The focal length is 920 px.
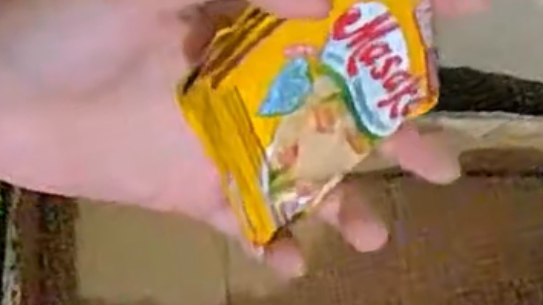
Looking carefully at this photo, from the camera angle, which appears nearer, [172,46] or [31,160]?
[172,46]

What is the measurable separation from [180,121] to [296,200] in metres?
0.05

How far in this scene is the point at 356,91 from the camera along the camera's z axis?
26.8 centimetres

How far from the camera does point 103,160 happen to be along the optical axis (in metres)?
0.27

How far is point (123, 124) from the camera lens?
0.853 ft

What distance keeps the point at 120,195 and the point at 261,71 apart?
0.07 m

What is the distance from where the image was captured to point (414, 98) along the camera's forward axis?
29.5 centimetres

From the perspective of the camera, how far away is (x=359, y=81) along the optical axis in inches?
10.51

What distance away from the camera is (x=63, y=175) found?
10.90 inches

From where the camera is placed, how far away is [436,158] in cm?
31.2

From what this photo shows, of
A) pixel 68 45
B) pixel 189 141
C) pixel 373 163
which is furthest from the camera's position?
pixel 373 163

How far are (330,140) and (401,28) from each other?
3.9 cm

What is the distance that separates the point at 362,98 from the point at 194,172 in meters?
0.06

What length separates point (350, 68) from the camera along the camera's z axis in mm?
260

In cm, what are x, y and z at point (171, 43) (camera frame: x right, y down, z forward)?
(-2.6, -2.9, 24.0)

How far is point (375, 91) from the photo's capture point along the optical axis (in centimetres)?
27.7

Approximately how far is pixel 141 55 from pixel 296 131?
51 millimetres

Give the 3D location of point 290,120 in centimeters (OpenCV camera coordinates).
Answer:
(0.5, -0.9, 25.8)

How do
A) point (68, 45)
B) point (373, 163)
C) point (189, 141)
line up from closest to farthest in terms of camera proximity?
1. point (68, 45)
2. point (189, 141)
3. point (373, 163)

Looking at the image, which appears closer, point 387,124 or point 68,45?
point 68,45

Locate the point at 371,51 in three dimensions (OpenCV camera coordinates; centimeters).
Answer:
(2.8, -2.9, 26.2)

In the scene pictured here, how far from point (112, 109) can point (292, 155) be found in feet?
0.18

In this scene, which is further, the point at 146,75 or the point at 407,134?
the point at 407,134
